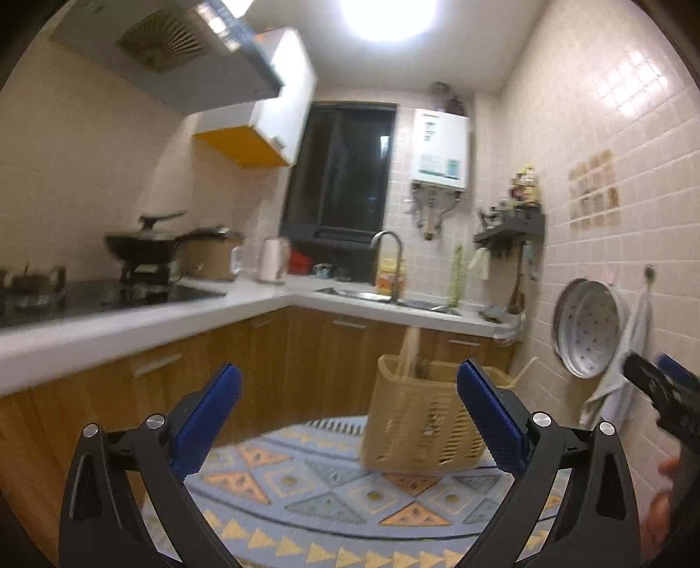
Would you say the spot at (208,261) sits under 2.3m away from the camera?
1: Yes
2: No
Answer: 1: Yes
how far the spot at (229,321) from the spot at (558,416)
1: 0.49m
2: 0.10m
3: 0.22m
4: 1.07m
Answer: 4: 1.07m
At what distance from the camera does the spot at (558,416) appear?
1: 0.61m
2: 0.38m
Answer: 1: 0.61m
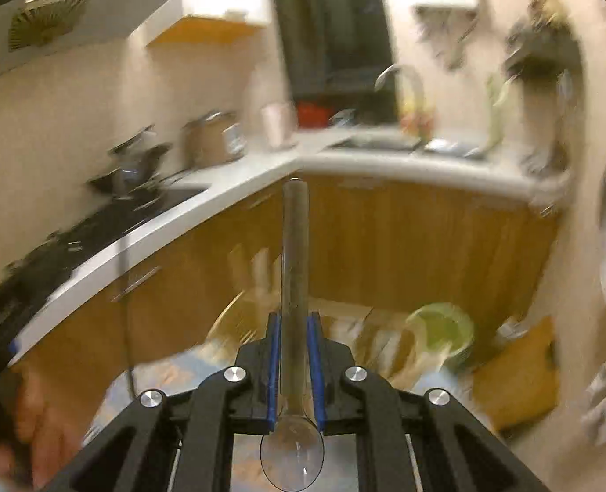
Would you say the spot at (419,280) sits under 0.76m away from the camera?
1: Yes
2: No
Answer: 2: No
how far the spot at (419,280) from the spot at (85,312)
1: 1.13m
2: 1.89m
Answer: 1: 1.13m
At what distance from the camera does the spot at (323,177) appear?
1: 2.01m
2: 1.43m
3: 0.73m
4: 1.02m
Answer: 4: 1.02m
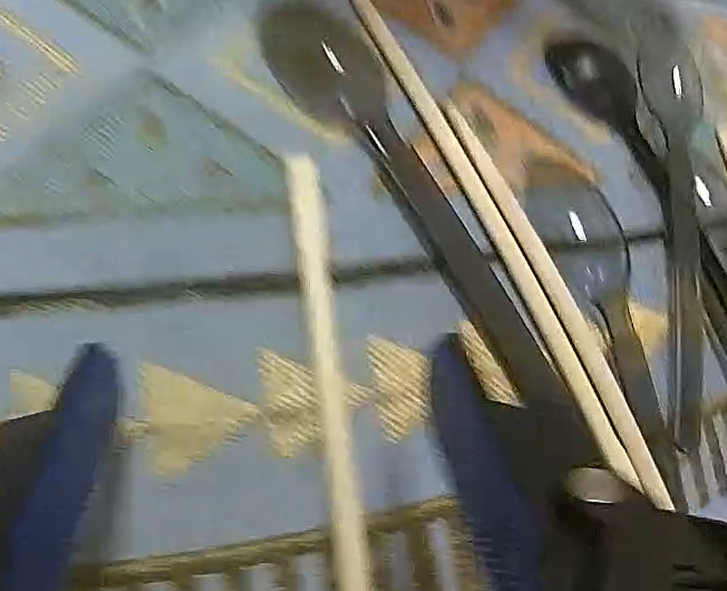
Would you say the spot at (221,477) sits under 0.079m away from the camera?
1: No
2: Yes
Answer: 1: No
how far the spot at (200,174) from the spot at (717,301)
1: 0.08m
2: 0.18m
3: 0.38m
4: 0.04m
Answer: 2: 0.18m
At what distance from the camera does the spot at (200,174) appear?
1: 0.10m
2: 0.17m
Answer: 2: 0.17m
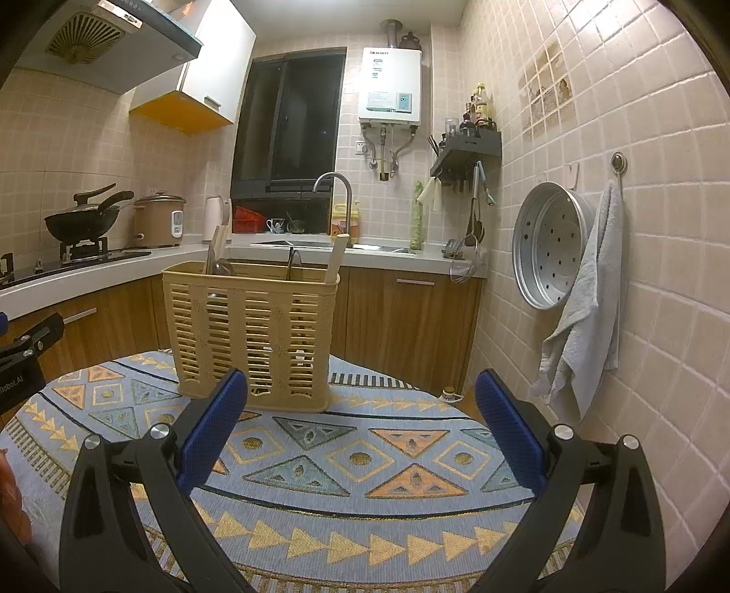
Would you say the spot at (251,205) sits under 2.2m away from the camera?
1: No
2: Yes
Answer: 2: Yes
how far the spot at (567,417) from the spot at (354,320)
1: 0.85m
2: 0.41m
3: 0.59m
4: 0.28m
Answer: 1: 0.85m
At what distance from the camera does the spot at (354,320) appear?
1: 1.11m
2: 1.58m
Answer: 1: 1.11m
